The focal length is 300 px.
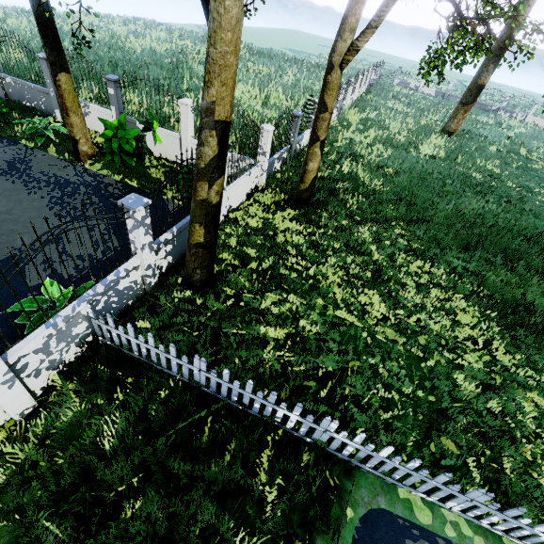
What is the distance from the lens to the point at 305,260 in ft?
29.5

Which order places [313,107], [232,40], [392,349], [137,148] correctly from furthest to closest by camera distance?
[313,107] → [137,148] → [392,349] → [232,40]

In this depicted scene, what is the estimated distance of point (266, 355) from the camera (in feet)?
22.4

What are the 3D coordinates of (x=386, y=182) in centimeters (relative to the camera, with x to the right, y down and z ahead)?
(538, -420, 1415)

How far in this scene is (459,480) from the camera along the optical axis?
5323mm

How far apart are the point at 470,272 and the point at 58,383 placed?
11.3 meters

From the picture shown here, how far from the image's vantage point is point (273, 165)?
12.7m

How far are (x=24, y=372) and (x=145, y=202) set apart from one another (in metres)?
3.53

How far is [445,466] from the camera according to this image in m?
5.48

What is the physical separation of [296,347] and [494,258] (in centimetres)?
894

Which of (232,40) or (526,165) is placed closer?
(232,40)

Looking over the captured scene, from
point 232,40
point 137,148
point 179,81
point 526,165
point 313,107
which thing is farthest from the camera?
point 526,165

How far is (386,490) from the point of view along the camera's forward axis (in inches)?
201

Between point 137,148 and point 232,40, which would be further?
point 137,148

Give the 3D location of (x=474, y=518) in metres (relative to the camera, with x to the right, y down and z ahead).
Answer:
(3.36, 4.08, 4.79)

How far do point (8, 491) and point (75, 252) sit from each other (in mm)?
5516

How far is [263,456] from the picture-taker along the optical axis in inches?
206

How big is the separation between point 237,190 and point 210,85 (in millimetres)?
5376

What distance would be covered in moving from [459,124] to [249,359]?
2492cm

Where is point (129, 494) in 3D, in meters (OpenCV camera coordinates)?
(-2.20, 3.45, 4.62)

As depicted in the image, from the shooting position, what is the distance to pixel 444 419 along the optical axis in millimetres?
5884

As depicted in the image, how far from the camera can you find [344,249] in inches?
383

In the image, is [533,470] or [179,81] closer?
[533,470]
